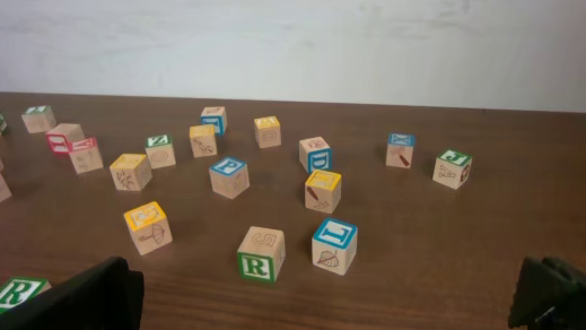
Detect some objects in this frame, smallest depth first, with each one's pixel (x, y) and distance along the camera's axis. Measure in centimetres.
- wooden alphabet block: [261, 254], 28.7 cm
- wooden alphabet block: [334, 242], 29.6 cm
- wooden alphabet block: [148, 227], 32.3 cm
- wooden alphabet block: [322, 193], 36.9 cm
- wooden alphabet block: [229, 176], 39.1 cm
- wooden alphabet block: [130, 172], 40.4 cm
- wooden alphabet block: [452, 170], 40.4 cm
- wooden alphabet block: [314, 153], 43.1 cm
- wooden alphabet block: [400, 147], 44.3 cm
- wooden alphabet block: [85, 155], 44.7 cm
- wooden alphabet block: [159, 149], 44.8 cm
- wooden alphabet block: [202, 138], 47.2 cm
- wooden alphabet block: [59, 138], 48.2 cm
- wooden alphabet block: [268, 130], 49.1 cm
- wooden alphabet block: [216, 115], 52.2 cm
- wooden alphabet block: [36, 119], 54.1 cm

